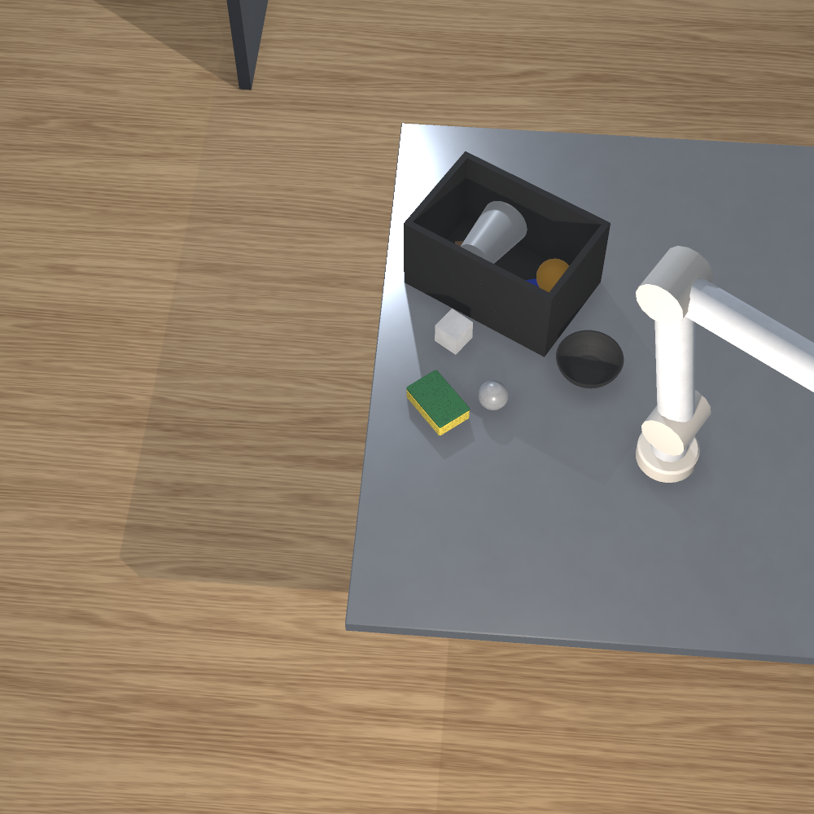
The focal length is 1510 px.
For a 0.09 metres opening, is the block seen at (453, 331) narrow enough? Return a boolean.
true
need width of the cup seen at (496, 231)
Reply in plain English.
Something like 0.08 metres.
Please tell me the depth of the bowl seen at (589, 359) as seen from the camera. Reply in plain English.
I'd estimate 2.67 metres.
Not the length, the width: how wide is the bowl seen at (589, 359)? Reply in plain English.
Something like 0.12 metres.
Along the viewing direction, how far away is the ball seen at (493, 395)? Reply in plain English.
Depth: 2.58 metres.
